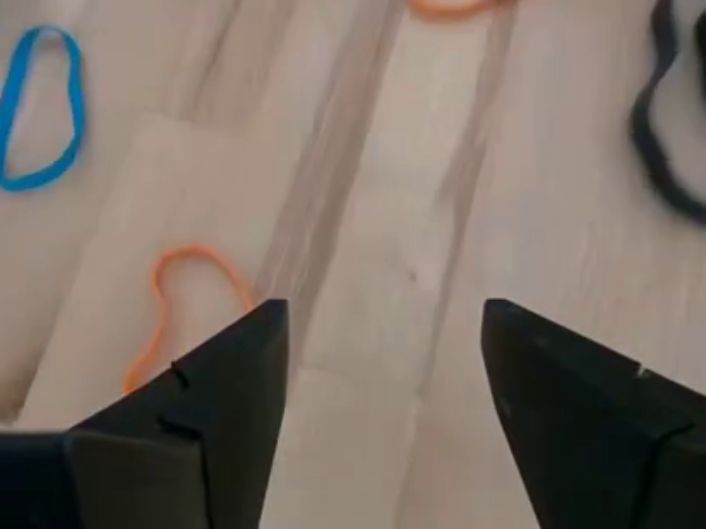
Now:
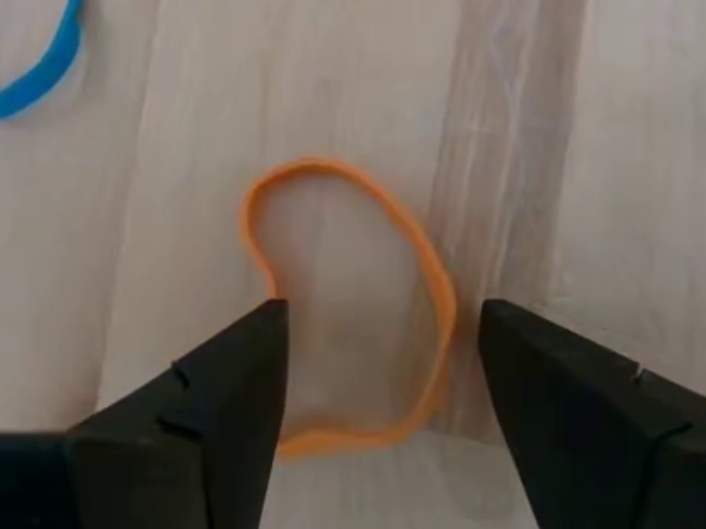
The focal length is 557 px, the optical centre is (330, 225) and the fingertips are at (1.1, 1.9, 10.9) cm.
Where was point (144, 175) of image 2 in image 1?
[98, 241]
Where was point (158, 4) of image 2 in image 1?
[128, 146]
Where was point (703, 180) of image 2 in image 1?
[389, 290]
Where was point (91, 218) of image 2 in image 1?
[58, 261]
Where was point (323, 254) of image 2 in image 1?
[193, 304]
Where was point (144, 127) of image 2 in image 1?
[104, 213]
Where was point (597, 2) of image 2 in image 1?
[354, 195]
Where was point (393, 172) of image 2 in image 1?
[240, 261]
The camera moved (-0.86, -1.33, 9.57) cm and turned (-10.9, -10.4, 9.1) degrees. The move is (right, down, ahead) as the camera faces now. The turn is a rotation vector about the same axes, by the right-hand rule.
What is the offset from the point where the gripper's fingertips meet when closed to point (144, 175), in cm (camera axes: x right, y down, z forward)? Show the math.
Same point in image 1: (98, 241)
Lens distortion: small
Without the rotation = (98, 241) rotated by (10.9, 10.4, -9.1) degrees = (205, 164)
Parallax in x = 205 − 144 = 61 px
Pixels from centre = 205 − 330 = -125 px
Depth = (focal length × move right − pixels from centre × move ahead) / parallax = (557 × (-0.86) − (-125) × 9.57) / 61 = (-479.02 − (-1196.25)) / 61 = 717.23 / 61 = 11.8 cm
Right of the camera = (x − centre x) × depth / focal length = (144 − 330) × 11.8 / 557 = -3.9 cm
Down from the camera = (y − centre y) × depth / focal length = (175 − 225) × 11.8 / 557 = -1.1 cm
From the fingertips = (right, down, depth) − fingertips = (-3.9, -1.1, 11.8) − (1.1, 1.9, 10.9) = (-5.0, -3.0, 0.9) cm
If I closed now, would that point be between the fingertips? no
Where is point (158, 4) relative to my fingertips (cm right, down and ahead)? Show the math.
Same point in image 1: (128, 146)
Lens distortion: small
Without the rotation = (128, 146) rotated by (10.9, 10.4, -9.1) degrees = (213, 66)
Parallax in y = 66 − 4 = 62 px
Pixels from centre = 66 − 225 = -159 px
Depth = (focal length × move down − pixels from centre × move ahead) / parallax = (557 × (-1.33) − (-159) × 9.57) / 62 = (-740.81 − (-1521.63)) / 62 = 780.82 / 62 = 12.6 cm
Right of the camera = (x − centre x) × depth / focal length = (158 − 330) × 12.6 / 557 = -3.9 cm
Down from the camera = (y − centre y) × depth / focal length = (4 − 225) × 12.6 / 557 = -5.0 cm
From the fingertips = (right, down, depth) − fingertips = (-3.9, -5.0, 12.6) − (1.1, 1.9, 10.9) = (-5.0, -6.9, 1.7) cm
If I closed now, would that point be between the fingertips? no
